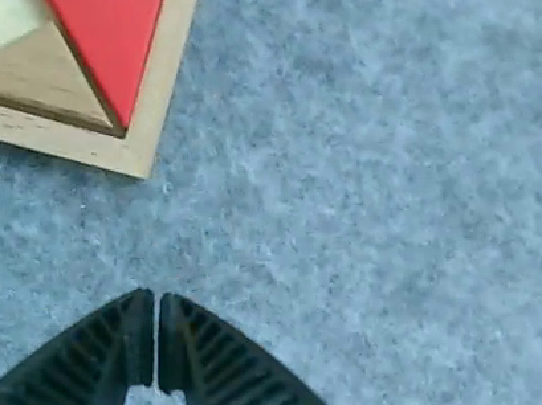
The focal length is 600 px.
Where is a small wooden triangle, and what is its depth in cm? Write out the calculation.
Pixel: (36, 76)
Edge pixels: (32, 112), (56, 25)
Size in the image = sqrt((56 - 32)^2 + (112 - 25)^2) = 90 px
Actual size: about 2.5 cm
Distance = focal length * actual size / size in the image = 600 * 2.5 / 90 = 16.7 cm
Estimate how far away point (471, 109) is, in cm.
18.9
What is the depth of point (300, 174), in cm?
18.3
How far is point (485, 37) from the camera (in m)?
0.19
